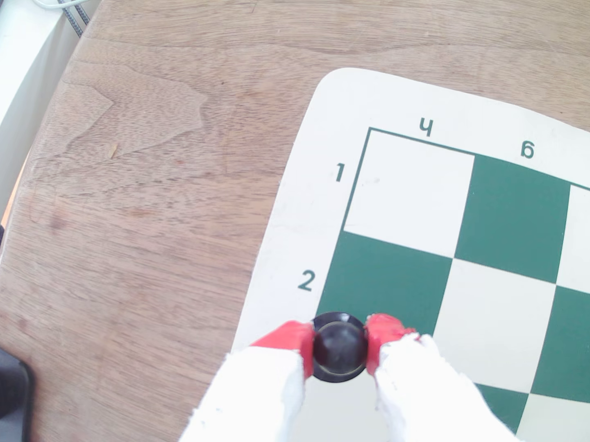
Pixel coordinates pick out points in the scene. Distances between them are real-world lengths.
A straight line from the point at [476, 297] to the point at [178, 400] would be 4 inches long.
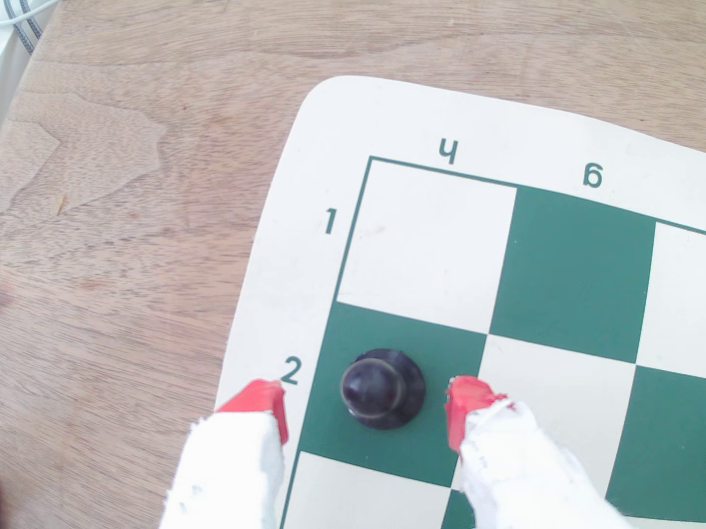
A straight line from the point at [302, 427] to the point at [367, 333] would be 1 inch long.
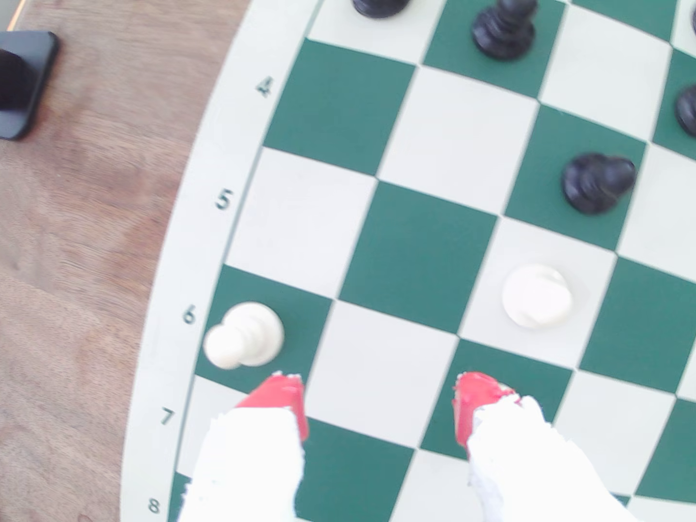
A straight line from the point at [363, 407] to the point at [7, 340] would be 6 inches long.
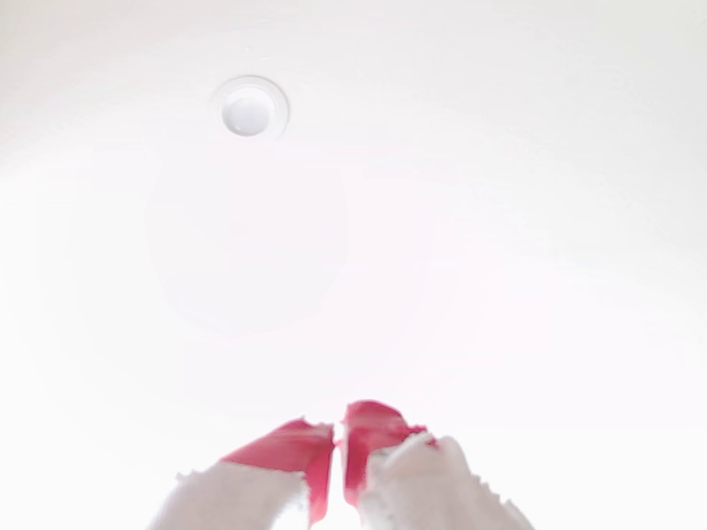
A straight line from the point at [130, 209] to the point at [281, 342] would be 8 inches long.
